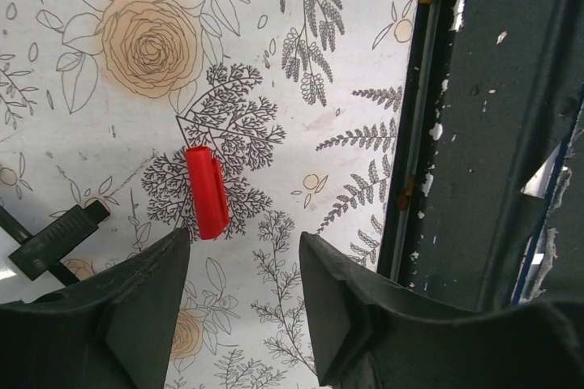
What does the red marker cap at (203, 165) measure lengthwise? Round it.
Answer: about 4 cm
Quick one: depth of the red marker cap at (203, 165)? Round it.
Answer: about 15 cm
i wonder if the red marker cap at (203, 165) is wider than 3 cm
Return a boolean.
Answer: false
